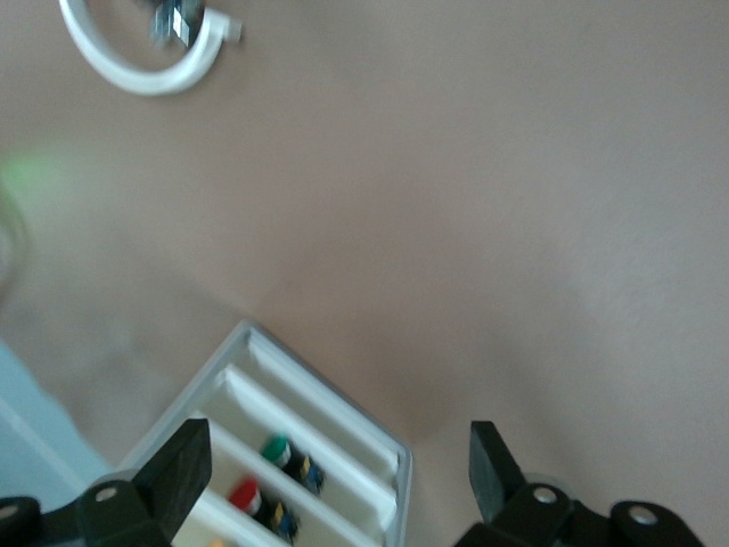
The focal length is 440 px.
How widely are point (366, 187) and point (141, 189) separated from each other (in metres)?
0.268

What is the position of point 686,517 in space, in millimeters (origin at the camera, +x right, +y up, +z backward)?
(394, -296, -543)

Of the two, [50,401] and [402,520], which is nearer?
[402,520]

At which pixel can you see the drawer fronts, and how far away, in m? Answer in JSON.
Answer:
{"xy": [342, 423], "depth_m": 0.565}

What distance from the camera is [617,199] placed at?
1.337 feet

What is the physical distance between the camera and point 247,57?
425mm

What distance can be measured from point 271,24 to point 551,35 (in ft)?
0.819

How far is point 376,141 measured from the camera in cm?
43.3

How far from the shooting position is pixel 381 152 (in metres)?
0.436

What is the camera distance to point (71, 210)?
1.791 feet

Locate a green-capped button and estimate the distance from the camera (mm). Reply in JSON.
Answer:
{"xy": [278, 452], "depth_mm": 492}

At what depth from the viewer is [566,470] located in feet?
1.806

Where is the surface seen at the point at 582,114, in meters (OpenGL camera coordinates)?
(0.188, 0.144, -0.385)

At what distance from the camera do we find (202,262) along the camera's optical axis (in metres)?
0.537

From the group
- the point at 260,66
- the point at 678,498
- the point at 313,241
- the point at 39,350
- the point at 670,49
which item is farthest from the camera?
the point at 39,350

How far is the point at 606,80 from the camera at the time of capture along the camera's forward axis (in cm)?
37.1

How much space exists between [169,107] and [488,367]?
0.453 metres

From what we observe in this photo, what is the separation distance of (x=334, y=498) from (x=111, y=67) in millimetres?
538
